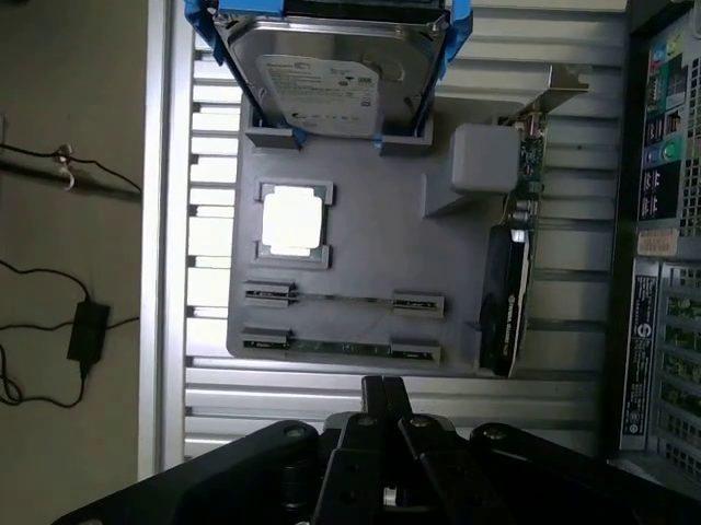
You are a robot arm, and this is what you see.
(1) Depth-wise, the metal bracket near <564, 83> or the square processor near <295, 223>: which comes first?
Solution: metal bracket
(2) How far away does the hard drive near <330, 82> sit from the point where this was shot, in millimeters? Number only.
Solution: 227
(3) Q: distance between the spot at <323, 448> and the hard drive near <330, 82>, in millimeters? Number only.
Solution: 188
(4) Compute the depth of the grey fixture near <371, 256> in camera coordinates. Answer in millimeters. Number only.
Solution: 326
(5) Estimate the real-world distance between the metal bracket near <564, 83> and the grey fixture near <371, 256>. Answer in millimeters. Number only.
Solution: 169
(6) For the spot at <323, 448> and the spot at <193, 241>, whose distance to the camera is larger?
Solution: spot at <193, 241>
